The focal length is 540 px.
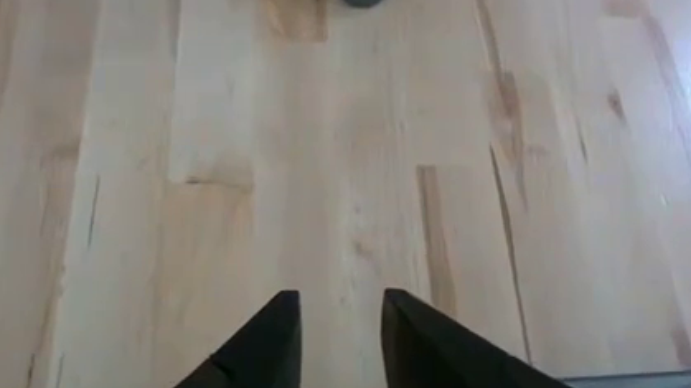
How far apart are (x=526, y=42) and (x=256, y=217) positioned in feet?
0.67

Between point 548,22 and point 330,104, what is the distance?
15.7cm

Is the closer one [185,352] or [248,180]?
[185,352]

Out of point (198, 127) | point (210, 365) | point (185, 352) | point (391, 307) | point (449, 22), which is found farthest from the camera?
point (449, 22)

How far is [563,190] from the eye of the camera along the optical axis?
30.4cm

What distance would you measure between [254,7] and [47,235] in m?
0.18

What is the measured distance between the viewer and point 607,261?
0.949ft

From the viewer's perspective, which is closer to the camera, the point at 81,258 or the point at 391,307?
the point at 391,307

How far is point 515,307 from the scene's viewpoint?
0.27 meters

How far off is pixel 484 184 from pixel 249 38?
0.16m

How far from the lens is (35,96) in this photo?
0.28 m

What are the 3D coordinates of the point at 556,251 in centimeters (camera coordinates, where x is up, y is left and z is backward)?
(-3.0, -10.9, -28.7)

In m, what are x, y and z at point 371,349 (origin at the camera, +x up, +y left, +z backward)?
(-0.073, -0.012, -0.249)

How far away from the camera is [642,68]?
1.152 ft

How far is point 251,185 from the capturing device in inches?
10.81

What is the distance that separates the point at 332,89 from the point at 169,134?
9.4cm

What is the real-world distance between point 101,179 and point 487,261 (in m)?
0.20

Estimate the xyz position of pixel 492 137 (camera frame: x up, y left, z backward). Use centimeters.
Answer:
(3.1, -8.2, -31.1)

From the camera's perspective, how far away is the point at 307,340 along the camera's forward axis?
246 millimetres

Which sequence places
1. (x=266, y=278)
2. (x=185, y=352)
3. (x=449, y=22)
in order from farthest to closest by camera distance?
(x=449, y=22)
(x=266, y=278)
(x=185, y=352)

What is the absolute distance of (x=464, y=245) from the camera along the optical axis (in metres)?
0.28

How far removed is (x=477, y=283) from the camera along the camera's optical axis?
27.2 centimetres

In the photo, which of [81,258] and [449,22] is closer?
[81,258]
